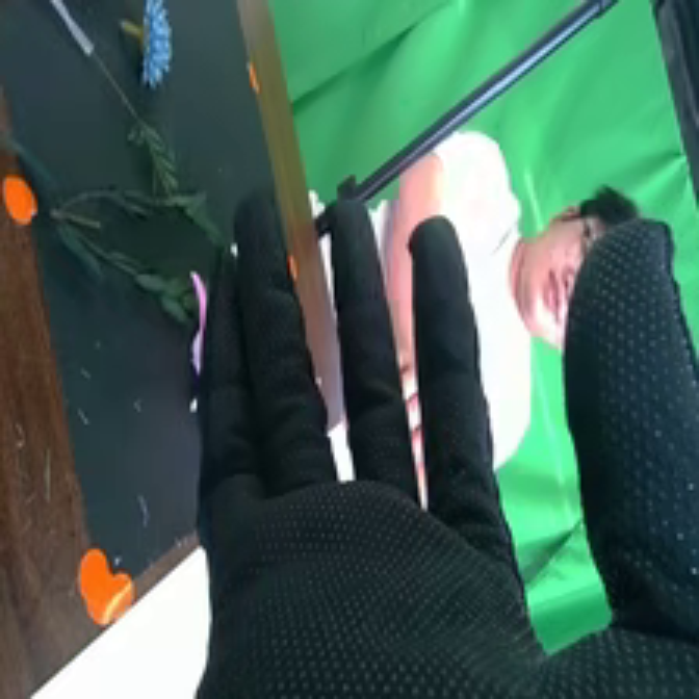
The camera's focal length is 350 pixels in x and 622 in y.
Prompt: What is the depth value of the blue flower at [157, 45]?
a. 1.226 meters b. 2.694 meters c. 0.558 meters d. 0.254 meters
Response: d

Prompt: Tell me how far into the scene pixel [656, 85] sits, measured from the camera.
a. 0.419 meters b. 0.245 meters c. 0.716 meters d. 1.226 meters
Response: d

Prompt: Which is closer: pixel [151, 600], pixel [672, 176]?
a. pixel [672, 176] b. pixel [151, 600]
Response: b

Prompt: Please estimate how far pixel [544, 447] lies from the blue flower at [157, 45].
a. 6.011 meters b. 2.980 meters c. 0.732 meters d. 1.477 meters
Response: d

